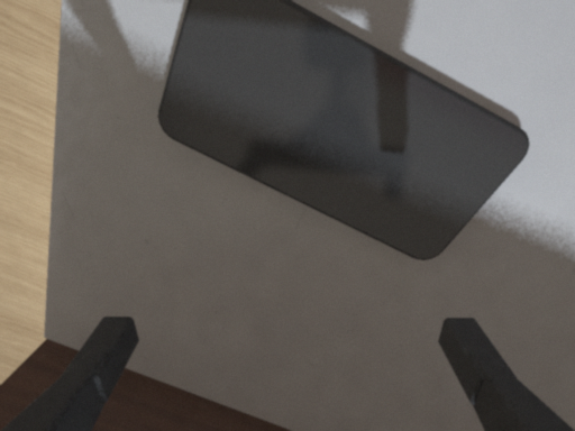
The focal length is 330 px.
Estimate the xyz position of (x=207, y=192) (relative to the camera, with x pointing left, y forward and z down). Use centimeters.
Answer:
(4.1, 16.9, -1.2)

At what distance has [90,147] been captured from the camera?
0.166m

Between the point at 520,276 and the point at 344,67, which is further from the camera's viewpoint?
the point at 520,276

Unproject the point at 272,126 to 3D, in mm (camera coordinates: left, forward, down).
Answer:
(7, 141, -39)

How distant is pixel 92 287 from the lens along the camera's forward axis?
0.209 m

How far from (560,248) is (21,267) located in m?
1.491

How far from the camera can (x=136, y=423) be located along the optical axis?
0.242m

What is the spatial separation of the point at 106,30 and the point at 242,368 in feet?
0.685

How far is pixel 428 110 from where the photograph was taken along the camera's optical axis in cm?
13.1

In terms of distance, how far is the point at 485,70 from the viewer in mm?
129

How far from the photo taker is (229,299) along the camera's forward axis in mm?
199

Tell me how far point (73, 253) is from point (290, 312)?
0.447ft

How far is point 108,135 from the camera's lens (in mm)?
162

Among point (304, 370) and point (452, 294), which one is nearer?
point (452, 294)

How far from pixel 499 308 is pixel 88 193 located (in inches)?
9.13

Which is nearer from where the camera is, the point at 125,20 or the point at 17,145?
the point at 125,20

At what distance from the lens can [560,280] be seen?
0.166 m
